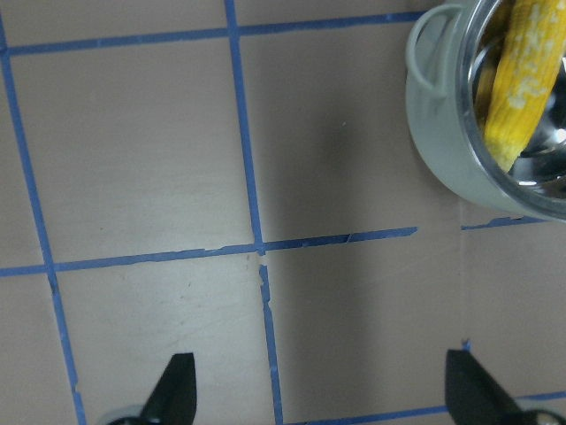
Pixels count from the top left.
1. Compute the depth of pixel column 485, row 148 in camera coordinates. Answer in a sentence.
The camera is 34.8 cm from pixel column 485, row 148.
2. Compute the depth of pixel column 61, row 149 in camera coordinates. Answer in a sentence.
The camera is 47.2 cm from pixel column 61, row 149.
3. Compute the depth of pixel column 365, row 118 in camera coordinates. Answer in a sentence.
The camera is 47.2 cm from pixel column 365, row 118.
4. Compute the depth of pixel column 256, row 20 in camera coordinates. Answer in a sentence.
The camera is 45.4 cm from pixel column 256, row 20.
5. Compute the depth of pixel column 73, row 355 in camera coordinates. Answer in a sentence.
The camera is 51.0 cm from pixel column 73, row 355.
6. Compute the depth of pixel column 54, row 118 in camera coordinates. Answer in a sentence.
The camera is 46.6 cm from pixel column 54, row 118.
